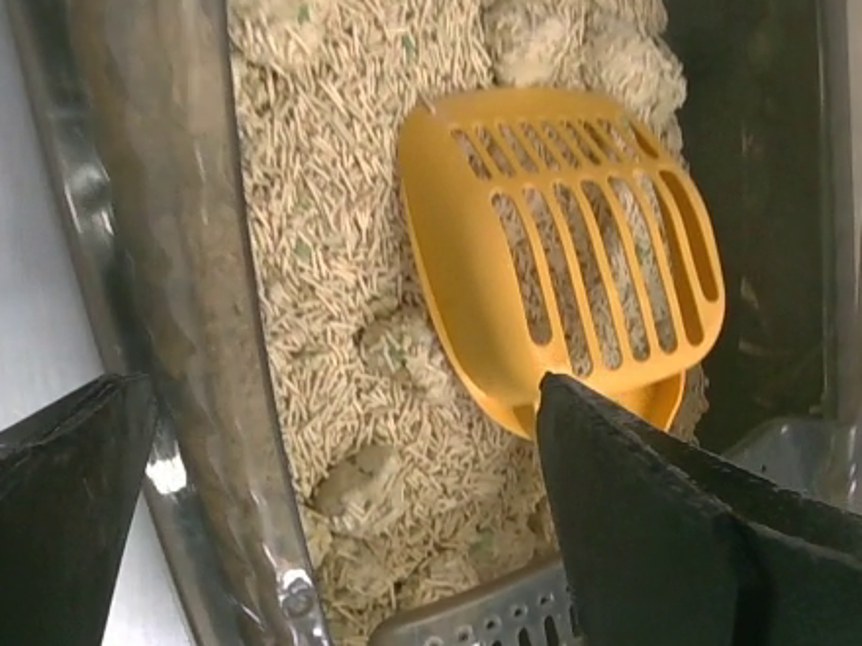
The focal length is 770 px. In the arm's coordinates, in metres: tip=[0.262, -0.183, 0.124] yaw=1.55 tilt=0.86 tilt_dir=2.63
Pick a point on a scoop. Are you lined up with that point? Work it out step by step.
Scoop: pixel (563, 259)
Where the gripper would land if lowered straight down: (182, 310)
Gap right in the picture ≈ 0.094 m
Gap up in the picture ≈ 0.018 m
Picture right, in the arm's axes = (cos(yaw), sin(yaw)) = (cos(1.55), sin(1.55)) = (0.021, 1.000)
Picture up, in the arm's axes = (-sin(yaw), cos(yaw)) = (-1.000, 0.021)
Move = gap right · picture right + gap up · picture up = 0.094 · (0.021, 1.000) + 0.018 · (-1.000, 0.021) = (-0.016, 0.094) m
New position = tip + move = (0.262, -0.183) + (-0.016, 0.094) = (0.246, -0.089) m
Length of the move = √((-0.016)² + 0.094²) = 0.095 m
Lined up (within 0.02 m)? 0.095 ≥ 0.02, so no
